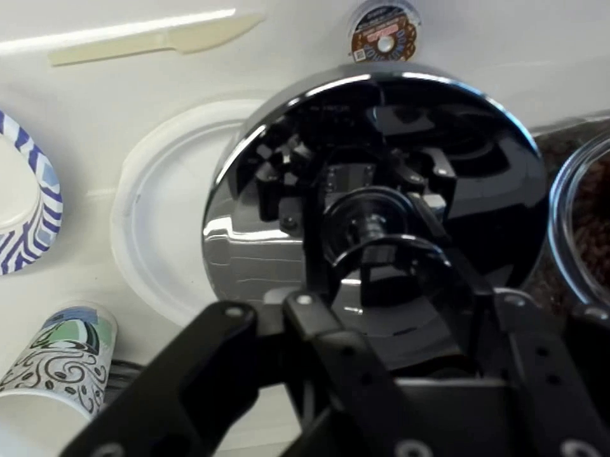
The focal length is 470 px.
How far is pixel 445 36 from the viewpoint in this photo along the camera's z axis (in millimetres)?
328

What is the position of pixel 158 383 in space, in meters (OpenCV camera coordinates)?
(-0.029, 0.031, 0.092)

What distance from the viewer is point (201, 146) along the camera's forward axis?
35.3cm

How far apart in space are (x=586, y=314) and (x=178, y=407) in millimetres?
101

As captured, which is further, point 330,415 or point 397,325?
point 397,325

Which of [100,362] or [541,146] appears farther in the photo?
[100,362]

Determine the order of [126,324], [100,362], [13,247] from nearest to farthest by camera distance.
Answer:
1. [13,247]
2. [100,362]
3. [126,324]

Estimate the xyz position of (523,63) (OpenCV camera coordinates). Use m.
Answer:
(0.158, -0.120, 0.342)

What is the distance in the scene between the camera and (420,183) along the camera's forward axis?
0.563 ft

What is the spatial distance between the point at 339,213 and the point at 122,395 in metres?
0.099

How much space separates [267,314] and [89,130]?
0.278 metres

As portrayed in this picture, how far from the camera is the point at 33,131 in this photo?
0.338 meters

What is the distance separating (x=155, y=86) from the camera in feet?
1.078

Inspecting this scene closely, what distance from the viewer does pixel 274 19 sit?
1.026 ft

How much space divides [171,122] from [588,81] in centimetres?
30.9

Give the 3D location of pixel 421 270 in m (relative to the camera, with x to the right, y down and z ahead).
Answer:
(0.039, 0.014, 0.159)

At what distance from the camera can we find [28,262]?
0.350 m

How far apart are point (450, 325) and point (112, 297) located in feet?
1.157

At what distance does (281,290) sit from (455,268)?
70mm

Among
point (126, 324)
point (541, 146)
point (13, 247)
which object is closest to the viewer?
point (541, 146)

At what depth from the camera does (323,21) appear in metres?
0.316

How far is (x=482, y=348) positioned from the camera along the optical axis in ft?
0.429

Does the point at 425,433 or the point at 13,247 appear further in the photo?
the point at 13,247
